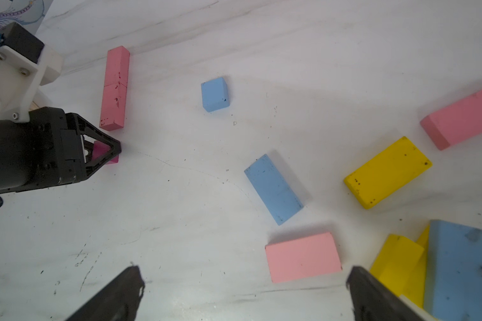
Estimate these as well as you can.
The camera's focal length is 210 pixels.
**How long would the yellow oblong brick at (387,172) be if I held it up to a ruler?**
That's around 6.3 cm.

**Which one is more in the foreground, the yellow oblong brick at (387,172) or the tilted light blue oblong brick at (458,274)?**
The closer one is the tilted light blue oblong brick.

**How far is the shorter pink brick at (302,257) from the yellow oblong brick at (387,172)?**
The distance is about 9.9 cm.

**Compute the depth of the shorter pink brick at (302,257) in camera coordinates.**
Close to 18.5 cm.

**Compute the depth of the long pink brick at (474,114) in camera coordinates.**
About 17.3 cm.

